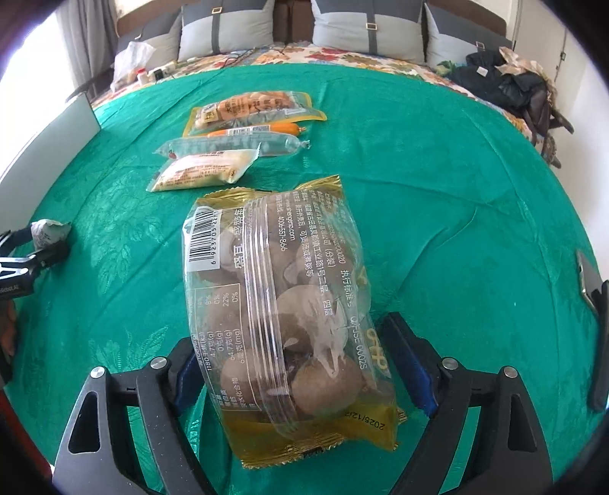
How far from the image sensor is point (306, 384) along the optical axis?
6.2cm

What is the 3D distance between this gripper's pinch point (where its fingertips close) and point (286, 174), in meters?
0.109

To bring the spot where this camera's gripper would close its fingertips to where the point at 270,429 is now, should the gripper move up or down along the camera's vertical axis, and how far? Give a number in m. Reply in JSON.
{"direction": "down", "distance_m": 0.023}

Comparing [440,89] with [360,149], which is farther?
[440,89]

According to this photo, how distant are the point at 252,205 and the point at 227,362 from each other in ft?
0.195

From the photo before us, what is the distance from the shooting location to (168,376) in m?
0.064

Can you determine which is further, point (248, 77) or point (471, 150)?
point (248, 77)

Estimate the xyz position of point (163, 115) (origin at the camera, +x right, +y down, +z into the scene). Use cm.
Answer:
(-21.1, -21.2, 27.2)

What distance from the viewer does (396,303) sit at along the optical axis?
122 millimetres

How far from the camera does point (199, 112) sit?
21.8 cm

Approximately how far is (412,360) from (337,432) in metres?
0.039

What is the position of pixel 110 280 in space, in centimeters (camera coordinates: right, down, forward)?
(-14.0, 2.1, 13.2)

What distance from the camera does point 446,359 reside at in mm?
69

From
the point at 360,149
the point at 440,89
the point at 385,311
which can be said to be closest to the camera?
the point at 385,311

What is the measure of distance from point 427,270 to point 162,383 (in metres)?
0.148

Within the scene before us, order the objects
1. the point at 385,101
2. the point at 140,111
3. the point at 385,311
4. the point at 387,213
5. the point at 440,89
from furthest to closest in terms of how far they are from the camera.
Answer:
1. the point at 440,89
2. the point at 140,111
3. the point at 385,101
4. the point at 387,213
5. the point at 385,311

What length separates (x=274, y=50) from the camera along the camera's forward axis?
2.472ft

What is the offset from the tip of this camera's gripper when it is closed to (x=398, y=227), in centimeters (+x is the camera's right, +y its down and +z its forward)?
(6.6, -5.3, 2.0)

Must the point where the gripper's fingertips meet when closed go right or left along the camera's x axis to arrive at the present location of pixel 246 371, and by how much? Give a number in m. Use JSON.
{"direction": "left", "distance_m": 0.017}

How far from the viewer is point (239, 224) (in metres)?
0.086

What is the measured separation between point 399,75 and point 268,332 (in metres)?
0.540

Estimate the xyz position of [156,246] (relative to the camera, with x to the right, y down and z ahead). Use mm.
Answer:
(-102, -4, 145)

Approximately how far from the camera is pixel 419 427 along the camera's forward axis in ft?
0.279

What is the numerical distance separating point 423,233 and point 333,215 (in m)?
0.091

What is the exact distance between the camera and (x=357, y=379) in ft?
0.212

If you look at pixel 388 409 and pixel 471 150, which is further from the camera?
pixel 471 150

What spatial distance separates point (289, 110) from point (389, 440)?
0.888 feet
